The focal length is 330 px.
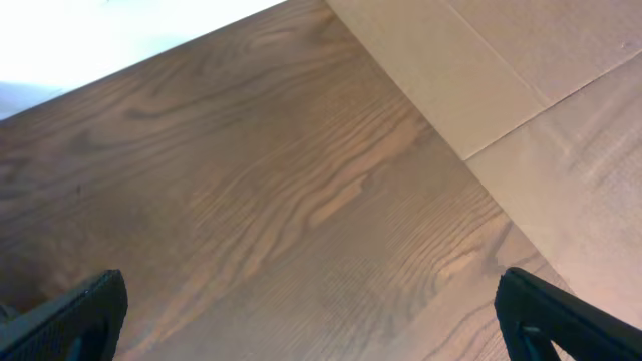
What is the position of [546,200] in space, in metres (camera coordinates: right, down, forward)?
(0.329, 0.030, 0.466)

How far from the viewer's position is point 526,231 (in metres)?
0.52

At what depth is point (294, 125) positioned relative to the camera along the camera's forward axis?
0.50 metres

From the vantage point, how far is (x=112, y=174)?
16.87 inches

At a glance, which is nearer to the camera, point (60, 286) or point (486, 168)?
point (60, 286)

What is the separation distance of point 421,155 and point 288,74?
253mm

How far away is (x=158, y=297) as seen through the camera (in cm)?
39.3

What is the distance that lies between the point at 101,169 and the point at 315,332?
351 millimetres

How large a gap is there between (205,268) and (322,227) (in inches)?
6.44

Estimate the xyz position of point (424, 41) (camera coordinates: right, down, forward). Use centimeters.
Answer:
(15.7, -20.2, 47.6)

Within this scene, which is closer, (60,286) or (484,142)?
(60,286)

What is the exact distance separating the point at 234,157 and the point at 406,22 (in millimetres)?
325

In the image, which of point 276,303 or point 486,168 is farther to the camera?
point 486,168

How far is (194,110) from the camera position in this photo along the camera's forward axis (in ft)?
1.57

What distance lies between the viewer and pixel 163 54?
0.50 metres

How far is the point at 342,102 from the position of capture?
531mm

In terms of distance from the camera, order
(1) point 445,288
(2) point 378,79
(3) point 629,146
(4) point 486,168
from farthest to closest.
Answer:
1. (2) point 378,79
2. (4) point 486,168
3. (1) point 445,288
4. (3) point 629,146

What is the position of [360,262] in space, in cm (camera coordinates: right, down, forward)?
(5.9, 11.6, 45.4)

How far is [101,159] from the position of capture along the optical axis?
43.2 cm

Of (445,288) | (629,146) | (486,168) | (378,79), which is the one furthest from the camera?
(378,79)

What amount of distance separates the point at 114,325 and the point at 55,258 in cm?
39.6

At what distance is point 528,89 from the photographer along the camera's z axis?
39.7cm

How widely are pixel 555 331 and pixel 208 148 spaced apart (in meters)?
0.45
